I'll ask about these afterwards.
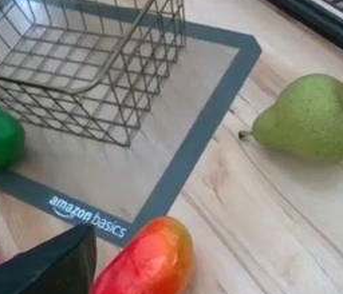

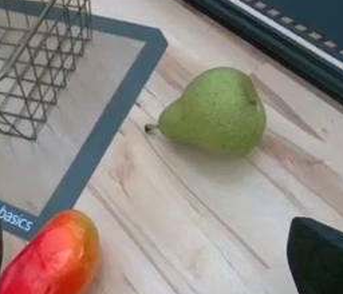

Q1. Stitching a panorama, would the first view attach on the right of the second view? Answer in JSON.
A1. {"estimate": "no"}

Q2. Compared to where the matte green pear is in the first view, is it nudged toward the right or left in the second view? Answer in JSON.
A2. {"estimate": "left"}

